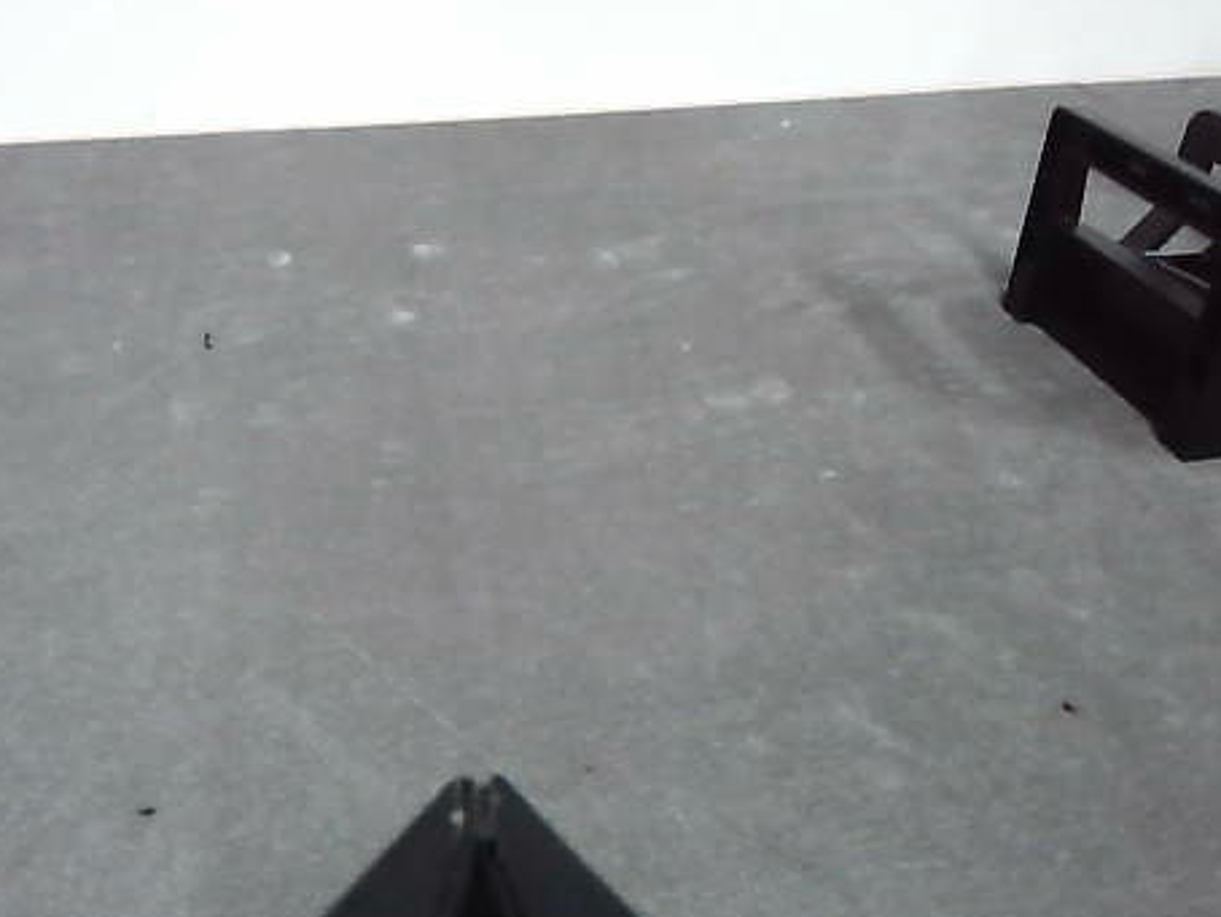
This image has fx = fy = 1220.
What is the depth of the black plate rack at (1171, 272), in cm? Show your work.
Real size ~ 8.9 cm
Opposite edges: (1159, 154), (1159, 436)
Size in the image = 436 - 154 = 282 px
Distance from the camera = focal length * real size / size in the image = 1220 * 8.9 / 282 = 38.5 cm
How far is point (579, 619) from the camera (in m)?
0.328
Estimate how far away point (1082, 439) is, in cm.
40.1
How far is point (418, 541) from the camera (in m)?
0.360
